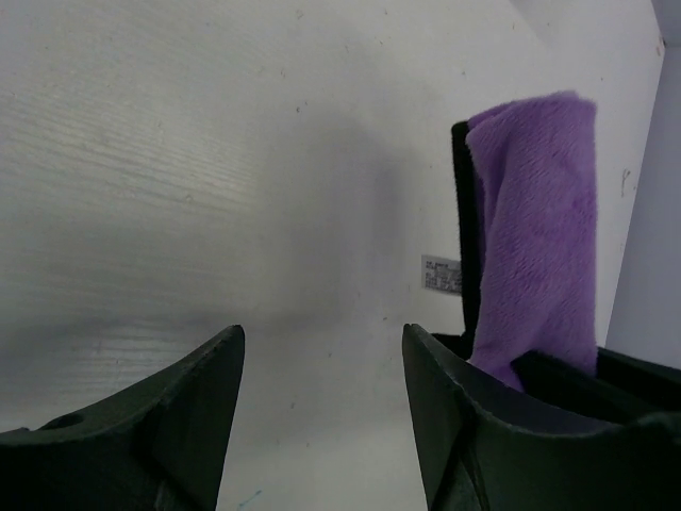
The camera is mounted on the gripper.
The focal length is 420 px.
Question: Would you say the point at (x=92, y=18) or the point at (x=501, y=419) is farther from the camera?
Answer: the point at (x=92, y=18)

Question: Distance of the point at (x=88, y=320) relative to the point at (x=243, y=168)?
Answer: 8.9 centimeters

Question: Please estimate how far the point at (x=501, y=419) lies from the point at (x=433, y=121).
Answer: 25.4 centimeters

